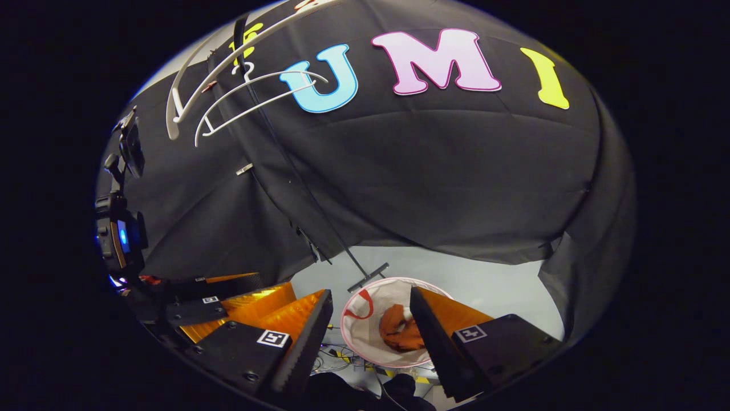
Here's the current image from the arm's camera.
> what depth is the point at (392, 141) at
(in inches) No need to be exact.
25 in
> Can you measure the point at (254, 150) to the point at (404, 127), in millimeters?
707 mm
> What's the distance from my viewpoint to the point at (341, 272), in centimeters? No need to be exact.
116 cm
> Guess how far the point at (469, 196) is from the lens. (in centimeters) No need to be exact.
69 cm
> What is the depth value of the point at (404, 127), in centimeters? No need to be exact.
58 cm
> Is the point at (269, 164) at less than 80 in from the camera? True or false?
True
